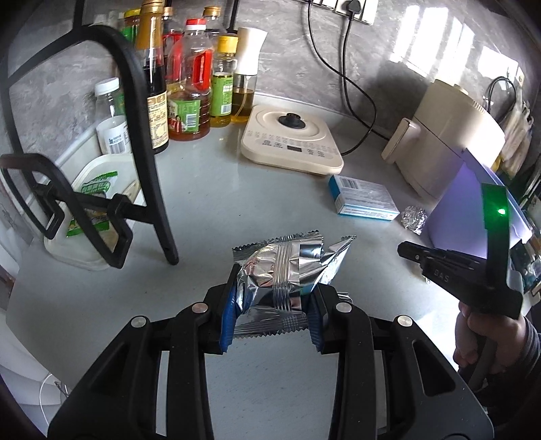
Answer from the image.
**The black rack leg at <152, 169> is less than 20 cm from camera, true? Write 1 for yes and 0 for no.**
1

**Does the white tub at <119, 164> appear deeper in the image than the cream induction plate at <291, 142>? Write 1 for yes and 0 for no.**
0

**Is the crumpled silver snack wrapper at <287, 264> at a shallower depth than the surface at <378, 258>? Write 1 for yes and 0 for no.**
1

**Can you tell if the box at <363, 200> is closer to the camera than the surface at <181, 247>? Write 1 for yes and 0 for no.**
0

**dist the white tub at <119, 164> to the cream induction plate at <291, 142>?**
approx. 275 mm

